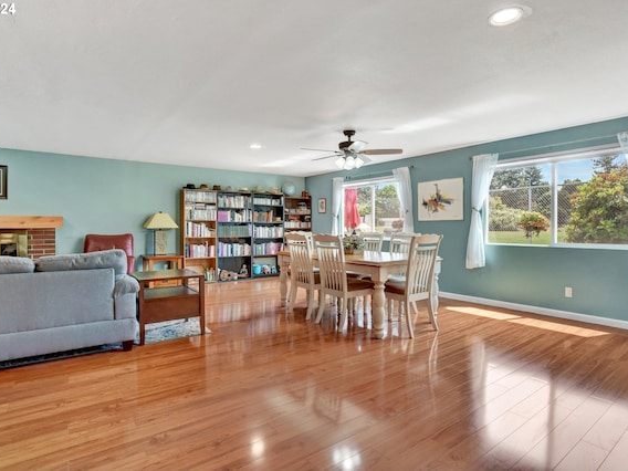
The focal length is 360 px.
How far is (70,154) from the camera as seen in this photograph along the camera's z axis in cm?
579

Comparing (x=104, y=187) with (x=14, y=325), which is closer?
(x=14, y=325)

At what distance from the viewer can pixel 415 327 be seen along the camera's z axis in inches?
149

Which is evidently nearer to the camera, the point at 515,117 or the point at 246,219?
the point at 515,117

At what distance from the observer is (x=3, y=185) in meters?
5.35

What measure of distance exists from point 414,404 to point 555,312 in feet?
10.2

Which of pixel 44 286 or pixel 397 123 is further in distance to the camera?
pixel 397 123

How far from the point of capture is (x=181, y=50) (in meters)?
2.40

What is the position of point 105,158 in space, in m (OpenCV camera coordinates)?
(-3.49, -1.29, 6.12)

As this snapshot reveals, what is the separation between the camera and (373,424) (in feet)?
6.35

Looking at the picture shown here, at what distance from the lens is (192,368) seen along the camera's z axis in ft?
8.94

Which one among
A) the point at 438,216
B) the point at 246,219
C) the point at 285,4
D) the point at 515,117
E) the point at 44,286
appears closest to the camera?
the point at 285,4

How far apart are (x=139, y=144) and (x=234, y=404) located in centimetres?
420

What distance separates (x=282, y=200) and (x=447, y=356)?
5.49 metres

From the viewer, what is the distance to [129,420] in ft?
6.53

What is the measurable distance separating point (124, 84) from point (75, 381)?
7.49ft

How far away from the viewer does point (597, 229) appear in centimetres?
400

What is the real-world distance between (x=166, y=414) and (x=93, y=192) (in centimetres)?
514

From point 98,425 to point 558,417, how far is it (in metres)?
2.52

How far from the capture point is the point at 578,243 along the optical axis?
4.13m

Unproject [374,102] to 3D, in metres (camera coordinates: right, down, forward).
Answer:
(0.56, -1.24, 3.34)

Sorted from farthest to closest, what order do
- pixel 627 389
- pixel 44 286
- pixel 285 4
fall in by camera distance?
pixel 44 286, pixel 627 389, pixel 285 4

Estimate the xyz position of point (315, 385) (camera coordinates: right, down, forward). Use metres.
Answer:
(0.01, 1.01, 2.43)
